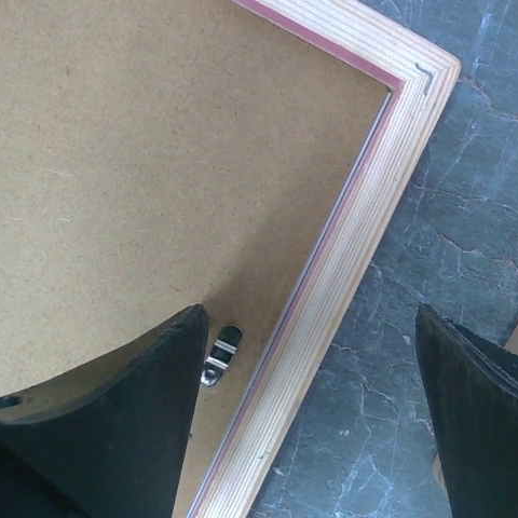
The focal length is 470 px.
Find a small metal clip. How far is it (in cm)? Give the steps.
Pixel: (226, 345)
Edges: (205, 385), (235, 327)
Span in pixels = sqrt((235 - 205)**2 + (385 - 327)**2) = 65 px
Actual span ~ 2.3 cm
Distance from the camera = focal length * actual span / span in pixels = 470 * 2.3 / 65 = 16.6 cm
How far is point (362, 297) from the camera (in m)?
0.171
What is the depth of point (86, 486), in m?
0.071
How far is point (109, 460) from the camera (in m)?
0.079
